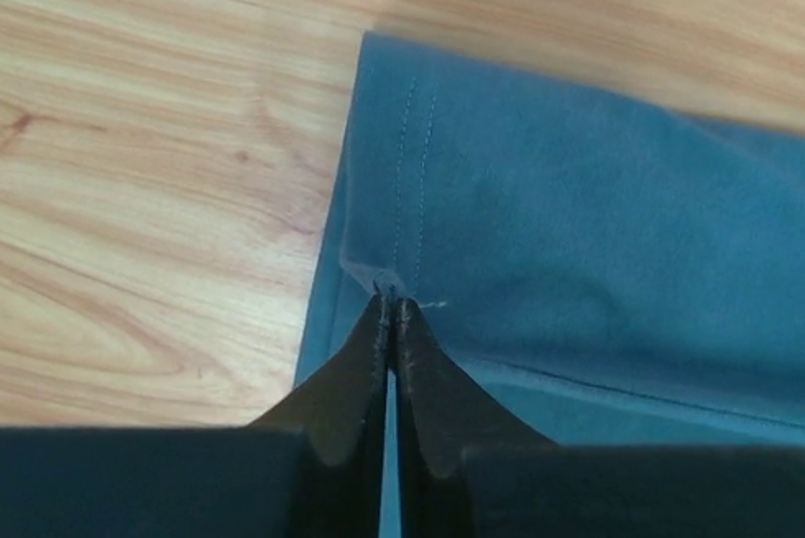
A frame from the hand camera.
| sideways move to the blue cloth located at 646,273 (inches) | 3.0 to the right |
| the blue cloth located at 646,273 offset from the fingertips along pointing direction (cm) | 3.6 |
